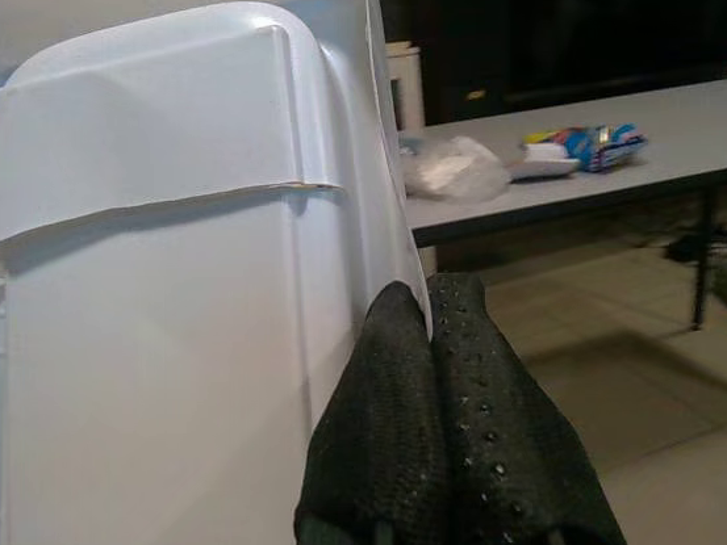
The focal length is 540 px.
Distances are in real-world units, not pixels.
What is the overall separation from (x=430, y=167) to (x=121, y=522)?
58.7 centimetres

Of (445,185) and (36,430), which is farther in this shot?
(445,185)

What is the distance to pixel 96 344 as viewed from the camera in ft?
0.308

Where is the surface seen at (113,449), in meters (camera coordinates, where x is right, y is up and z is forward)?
(-0.042, -0.030, 0.091)

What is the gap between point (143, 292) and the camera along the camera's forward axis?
0.093 meters

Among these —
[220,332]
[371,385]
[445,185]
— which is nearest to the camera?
[371,385]

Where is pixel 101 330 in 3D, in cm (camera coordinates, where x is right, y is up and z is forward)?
(-4.5, -1.0, 9.4)

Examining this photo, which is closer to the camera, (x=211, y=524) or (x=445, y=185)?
(x=211, y=524)

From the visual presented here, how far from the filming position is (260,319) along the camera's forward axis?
89 millimetres

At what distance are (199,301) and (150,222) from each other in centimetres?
1.7

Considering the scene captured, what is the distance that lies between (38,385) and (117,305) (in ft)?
0.068

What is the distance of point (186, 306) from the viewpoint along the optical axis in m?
0.091

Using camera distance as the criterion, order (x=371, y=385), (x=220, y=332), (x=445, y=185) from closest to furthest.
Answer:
(x=371, y=385) < (x=220, y=332) < (x=445, y=185)

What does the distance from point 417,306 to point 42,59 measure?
0.085 metres

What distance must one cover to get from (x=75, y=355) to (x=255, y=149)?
48 millimetres

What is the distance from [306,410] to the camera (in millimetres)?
86

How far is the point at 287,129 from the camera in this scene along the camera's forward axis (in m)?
0.091

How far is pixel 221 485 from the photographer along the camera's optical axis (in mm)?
87

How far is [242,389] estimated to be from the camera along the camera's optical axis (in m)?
0.088

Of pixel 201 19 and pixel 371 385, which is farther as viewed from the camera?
pixel 201 19

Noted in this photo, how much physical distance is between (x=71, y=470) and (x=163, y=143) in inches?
2.29

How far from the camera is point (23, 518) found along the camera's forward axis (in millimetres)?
95

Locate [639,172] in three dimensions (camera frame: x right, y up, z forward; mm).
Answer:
(336, 122, 639)
